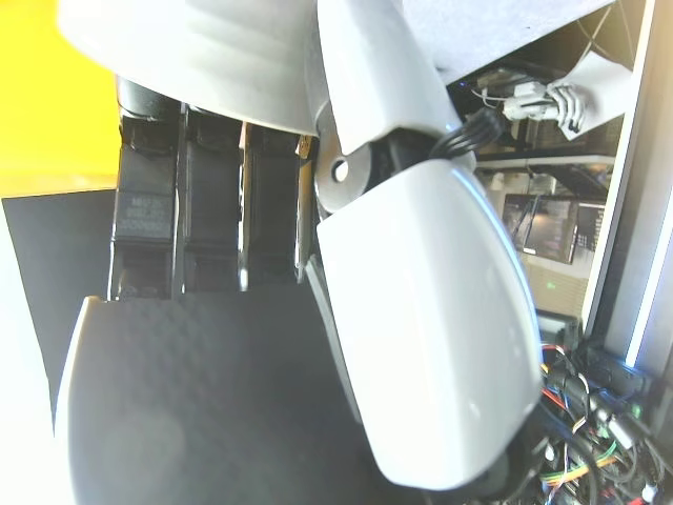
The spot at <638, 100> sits 35.3 cm from the camera.
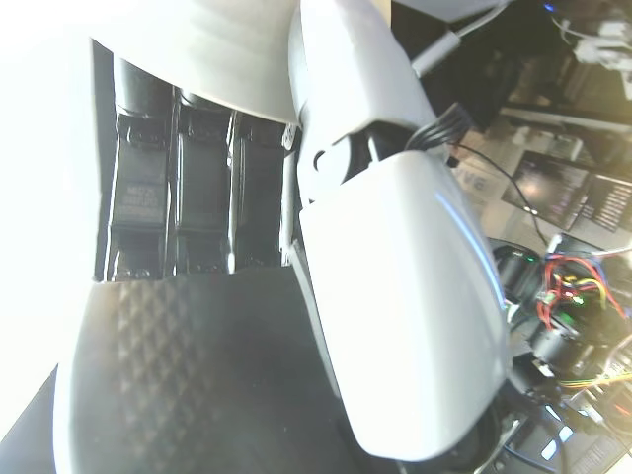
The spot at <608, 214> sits 142.1 cm from the camera.
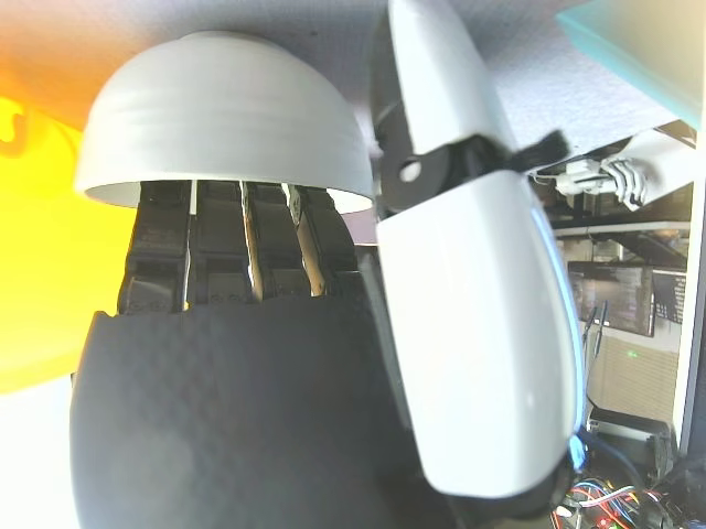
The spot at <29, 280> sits 15.6 cm from the camera.
